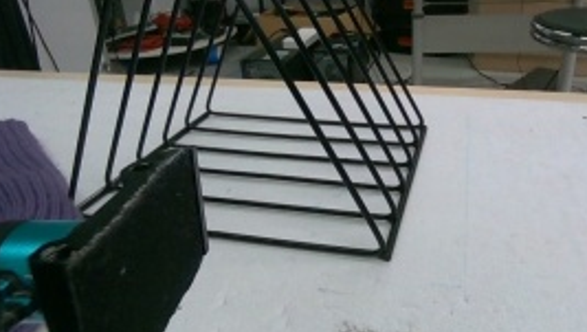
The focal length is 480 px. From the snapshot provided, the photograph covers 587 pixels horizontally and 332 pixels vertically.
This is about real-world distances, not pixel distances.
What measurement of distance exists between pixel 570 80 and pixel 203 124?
1745mm

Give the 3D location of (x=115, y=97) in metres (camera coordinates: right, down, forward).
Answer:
(-0.173, -0.068, 0.496)

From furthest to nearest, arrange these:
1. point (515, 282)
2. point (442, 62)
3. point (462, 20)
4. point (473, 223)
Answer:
point (442, 62)
point (462, 20)
point (473, 223)
point (515, 282)

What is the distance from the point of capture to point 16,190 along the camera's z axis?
28.9cm

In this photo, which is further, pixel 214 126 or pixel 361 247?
pixel 214 126

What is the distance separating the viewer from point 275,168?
0.33 m

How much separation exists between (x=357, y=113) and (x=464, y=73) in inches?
89.27

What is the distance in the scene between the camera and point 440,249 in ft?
0.78

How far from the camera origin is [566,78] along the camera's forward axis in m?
1.70

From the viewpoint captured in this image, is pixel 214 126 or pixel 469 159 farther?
pixel 214 126

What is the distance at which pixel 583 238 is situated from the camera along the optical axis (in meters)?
0.23

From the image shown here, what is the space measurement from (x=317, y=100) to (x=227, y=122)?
3.39 inches

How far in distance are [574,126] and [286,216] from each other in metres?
0.24

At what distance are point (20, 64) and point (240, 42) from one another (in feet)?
6.75

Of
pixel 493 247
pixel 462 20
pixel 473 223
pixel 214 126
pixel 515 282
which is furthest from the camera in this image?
pixel 462 20

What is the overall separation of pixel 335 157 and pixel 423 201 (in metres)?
0.09

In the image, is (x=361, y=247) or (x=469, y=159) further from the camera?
(x=469, y=159)

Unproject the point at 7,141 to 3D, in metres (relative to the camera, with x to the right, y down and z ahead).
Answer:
(-0.200, -0.018, 0.367)

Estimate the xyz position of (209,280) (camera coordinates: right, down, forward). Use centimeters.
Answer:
(-3.9, 5.4, 23.8)

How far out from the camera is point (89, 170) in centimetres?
35.6

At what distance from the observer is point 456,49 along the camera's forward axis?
177.4 centimetres

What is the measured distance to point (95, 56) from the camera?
24.2cm

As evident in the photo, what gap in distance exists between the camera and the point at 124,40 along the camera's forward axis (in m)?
2.82
